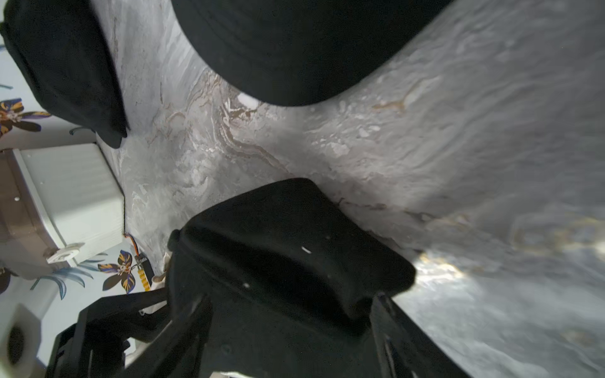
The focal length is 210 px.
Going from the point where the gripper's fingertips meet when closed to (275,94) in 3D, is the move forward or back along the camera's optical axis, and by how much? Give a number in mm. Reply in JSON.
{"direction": "forward", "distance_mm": 19}

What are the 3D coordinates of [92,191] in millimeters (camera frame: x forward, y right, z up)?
(475, -450, -15)

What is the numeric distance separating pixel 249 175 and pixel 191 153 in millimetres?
96

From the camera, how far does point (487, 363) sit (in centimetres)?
9.9

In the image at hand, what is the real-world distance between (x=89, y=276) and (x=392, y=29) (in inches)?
38.03

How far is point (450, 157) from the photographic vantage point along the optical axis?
86 millimetres

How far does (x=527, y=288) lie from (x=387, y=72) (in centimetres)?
9.8

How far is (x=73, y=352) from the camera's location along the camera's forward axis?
16.0 centimetres

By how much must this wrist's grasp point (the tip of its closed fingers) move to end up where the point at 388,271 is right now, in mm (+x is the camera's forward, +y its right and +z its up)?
(12, 48, 10)

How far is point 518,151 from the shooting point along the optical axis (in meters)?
0.07

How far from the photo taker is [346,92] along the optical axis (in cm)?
10.6

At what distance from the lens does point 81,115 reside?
0.29 meters

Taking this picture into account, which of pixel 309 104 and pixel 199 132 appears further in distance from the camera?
pixel 199 132

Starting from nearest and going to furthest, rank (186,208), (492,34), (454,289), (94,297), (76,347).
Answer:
(492,34) → (454,289) → (76,347) → (186,208) → (94,297)

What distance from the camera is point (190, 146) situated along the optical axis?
225mm

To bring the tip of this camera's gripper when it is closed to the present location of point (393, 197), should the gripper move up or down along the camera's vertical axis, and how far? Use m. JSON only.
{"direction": "up", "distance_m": 0.045}

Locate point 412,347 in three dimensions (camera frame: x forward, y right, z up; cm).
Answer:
(6.5, 3.7, -4.7)

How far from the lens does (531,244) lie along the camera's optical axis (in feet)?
0.26

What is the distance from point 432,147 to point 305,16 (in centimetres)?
7.5

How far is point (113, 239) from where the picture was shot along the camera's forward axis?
637 millimetres

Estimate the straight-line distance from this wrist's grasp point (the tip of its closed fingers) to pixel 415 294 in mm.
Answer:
67

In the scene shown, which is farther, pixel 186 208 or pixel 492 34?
pixel 186 208

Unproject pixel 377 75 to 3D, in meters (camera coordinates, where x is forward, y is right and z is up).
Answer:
(0.095, 0.038, 0.046)

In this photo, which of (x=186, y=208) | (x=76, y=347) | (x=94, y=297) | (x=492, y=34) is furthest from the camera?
(x=94, y=297)

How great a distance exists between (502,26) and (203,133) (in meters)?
0.20

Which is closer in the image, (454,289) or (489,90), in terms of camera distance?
(489,90)

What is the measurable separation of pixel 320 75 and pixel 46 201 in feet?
1.97
